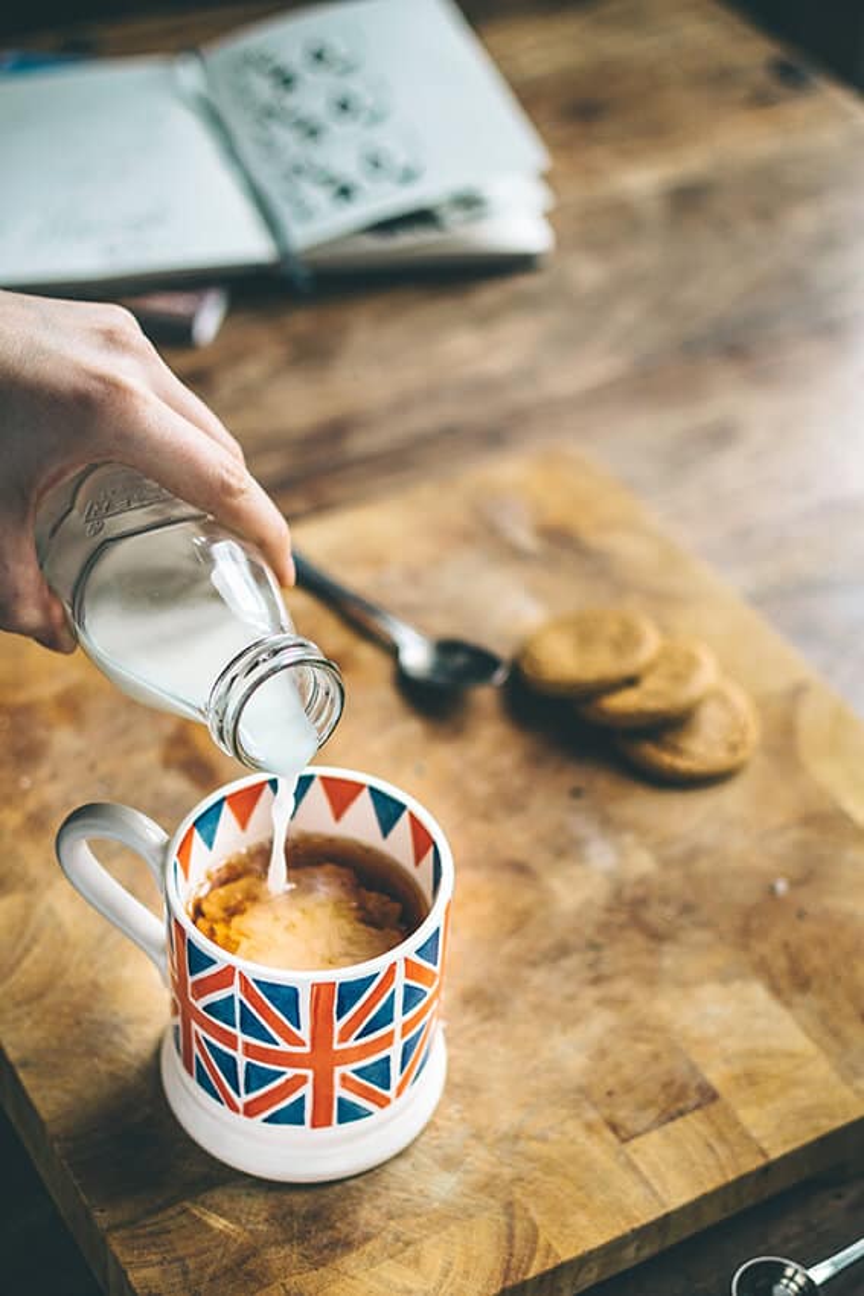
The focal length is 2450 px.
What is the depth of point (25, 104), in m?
1.329
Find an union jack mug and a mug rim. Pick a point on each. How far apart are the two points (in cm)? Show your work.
Union jack mug: at (279, 1022), depth ≈ 73.8 cm
Mug rim: at (310, 973), depth ≈ 72.6 cm
Gap in the image plane ≈ 1.9 cm
Depth gap = 73.8 − 72.6 = 1.2 cm
Straight-line distance = √(gap in the image plane² + depth gap²) = √(1.9² + 1.2²) = 2.2 cm
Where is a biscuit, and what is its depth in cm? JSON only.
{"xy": [700, 740], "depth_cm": 94.1}
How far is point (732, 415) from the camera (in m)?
1.191
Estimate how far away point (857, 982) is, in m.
0.858
